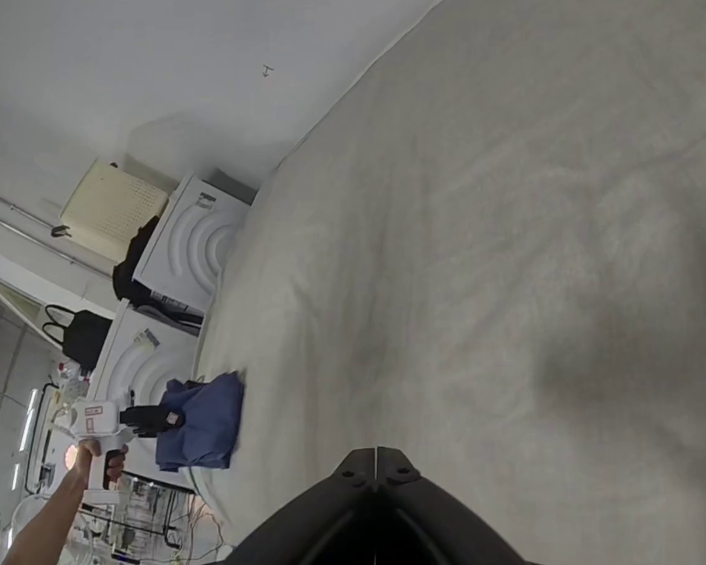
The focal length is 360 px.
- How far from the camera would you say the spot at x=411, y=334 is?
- Its depth is about 280mm.
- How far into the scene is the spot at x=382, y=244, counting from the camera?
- Around 373mm.
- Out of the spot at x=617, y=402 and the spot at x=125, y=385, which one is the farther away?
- It's the spot at x=125, y=385.
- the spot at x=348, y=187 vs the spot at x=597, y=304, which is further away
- Probably the spot at x=348, y=187.
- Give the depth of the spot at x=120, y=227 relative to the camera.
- About 1423mm.
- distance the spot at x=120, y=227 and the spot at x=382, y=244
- 1542mm
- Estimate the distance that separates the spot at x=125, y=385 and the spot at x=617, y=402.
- I'd say 1337mm.
